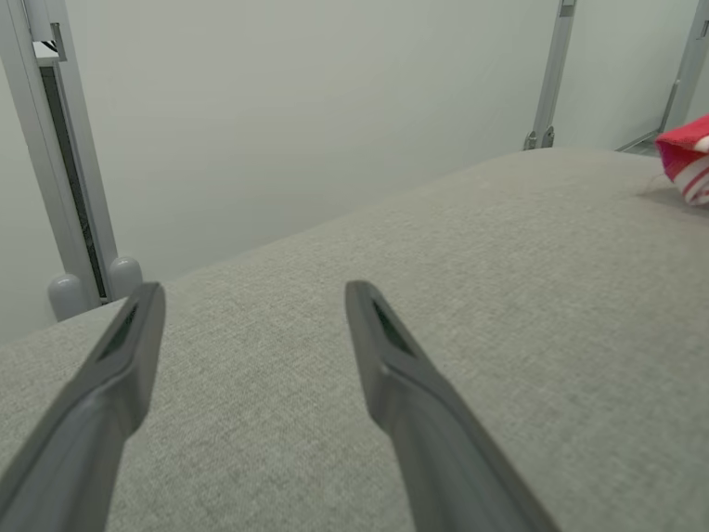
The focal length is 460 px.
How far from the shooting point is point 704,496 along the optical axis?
151 millimetres

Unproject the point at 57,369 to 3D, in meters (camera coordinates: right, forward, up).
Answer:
(-0.139, 0.193, -0.049)

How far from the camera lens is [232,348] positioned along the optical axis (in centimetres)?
20.1

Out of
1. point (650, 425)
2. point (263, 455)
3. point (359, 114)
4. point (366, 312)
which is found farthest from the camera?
point (359, 114)

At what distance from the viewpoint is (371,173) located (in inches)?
32.18

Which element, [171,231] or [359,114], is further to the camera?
[359,114]

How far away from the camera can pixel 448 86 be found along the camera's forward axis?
87.6 cm

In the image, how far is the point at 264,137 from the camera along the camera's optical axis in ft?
2.061

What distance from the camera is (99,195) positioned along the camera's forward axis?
1.607ft

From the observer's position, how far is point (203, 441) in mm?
153

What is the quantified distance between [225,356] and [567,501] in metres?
0.132

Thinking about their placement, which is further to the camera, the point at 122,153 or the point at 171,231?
the point at 171,231

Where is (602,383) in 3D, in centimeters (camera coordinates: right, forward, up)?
(9.5, 19.4, -4.6)

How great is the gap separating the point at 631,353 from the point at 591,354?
18mm

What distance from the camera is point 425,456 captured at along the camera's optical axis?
0.245 feet

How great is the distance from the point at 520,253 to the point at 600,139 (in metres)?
1.314

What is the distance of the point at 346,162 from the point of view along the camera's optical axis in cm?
76.4

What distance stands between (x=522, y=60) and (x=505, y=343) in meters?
0.970

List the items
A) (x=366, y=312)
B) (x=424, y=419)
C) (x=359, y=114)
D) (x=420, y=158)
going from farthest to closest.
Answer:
(x=420, y=158) > (x=359, y=114) > (x=366, y=312) > (x=424, y=419)

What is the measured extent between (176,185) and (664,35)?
1510 mm

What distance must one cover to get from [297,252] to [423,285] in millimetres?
89

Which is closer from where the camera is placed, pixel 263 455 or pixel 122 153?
pixel 263 455

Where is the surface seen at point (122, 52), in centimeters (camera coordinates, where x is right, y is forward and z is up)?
(-24.8, 45.2, 23.4)
